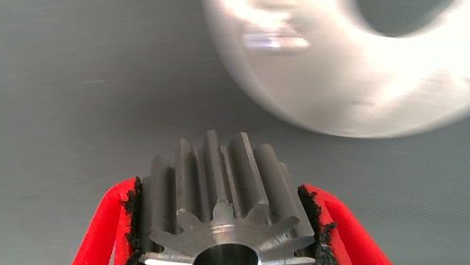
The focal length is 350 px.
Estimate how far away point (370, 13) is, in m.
0.129
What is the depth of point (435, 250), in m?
0.195
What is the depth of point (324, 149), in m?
0.161
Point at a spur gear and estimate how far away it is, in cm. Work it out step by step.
Position in the image: (226, 230)
Endpoints: (140, 222), (308, 222)
Size in the image = 308 - 140 = 168 px
Real size ≈ 3.9 cm
Distance = focal length × real size / size in the image = 350 × 3.9 / 168 = 8.1 cm
